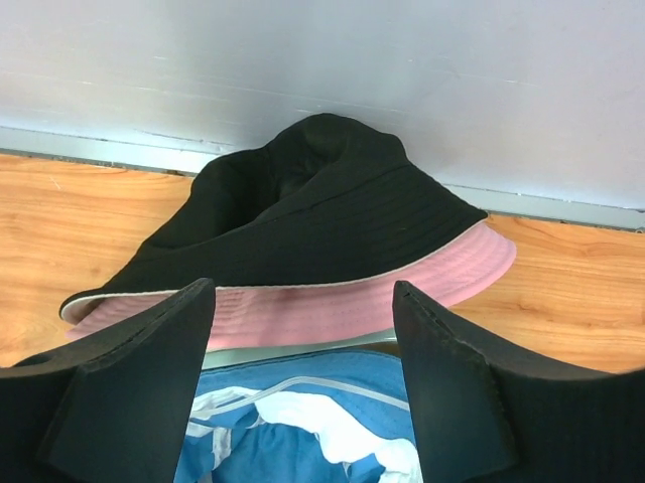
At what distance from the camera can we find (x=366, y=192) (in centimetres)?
23.1

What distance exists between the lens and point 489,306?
369 mm

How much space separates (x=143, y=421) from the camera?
9.0 cm

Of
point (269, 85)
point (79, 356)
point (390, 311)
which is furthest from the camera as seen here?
point (269, 85)

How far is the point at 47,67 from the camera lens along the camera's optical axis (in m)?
0.275

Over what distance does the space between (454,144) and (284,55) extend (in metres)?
0.164

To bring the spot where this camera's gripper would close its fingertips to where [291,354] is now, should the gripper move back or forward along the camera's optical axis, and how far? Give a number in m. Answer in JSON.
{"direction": "forward", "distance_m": 0.041}

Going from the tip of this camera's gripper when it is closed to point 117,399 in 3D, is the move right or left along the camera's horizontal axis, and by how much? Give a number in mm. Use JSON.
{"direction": "left", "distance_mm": 34}

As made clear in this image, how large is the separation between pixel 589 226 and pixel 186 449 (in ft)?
1.380

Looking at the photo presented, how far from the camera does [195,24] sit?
0.724ft

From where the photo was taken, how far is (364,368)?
19.4cm

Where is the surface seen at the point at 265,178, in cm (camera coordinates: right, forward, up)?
(-4.7, 34.4, 5.3)

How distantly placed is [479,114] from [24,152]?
39.7 cm

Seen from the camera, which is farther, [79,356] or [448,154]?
[448,154]

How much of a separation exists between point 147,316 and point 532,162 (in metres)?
0.346

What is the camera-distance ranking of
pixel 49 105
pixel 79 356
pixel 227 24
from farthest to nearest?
pixel 49 105, pixel 227 24, pixel 79 356

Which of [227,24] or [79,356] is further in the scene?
[227,24]

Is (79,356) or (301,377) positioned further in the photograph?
(301,377)

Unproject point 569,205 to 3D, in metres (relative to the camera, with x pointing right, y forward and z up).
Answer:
(0.266, 0.413, 0.035)

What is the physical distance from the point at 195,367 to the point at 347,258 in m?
0.108

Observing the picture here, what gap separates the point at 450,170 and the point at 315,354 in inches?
10.12

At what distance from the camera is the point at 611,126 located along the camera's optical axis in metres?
0.276

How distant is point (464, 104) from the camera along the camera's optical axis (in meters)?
0.269

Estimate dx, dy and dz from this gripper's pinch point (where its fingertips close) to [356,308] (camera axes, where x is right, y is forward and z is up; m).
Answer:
(0.025, 0.051, -0.016)

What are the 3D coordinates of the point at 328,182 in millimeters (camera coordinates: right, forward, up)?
(5, 233, 33)

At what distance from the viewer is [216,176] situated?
308 millimetres

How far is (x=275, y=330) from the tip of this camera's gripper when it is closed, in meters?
0.055
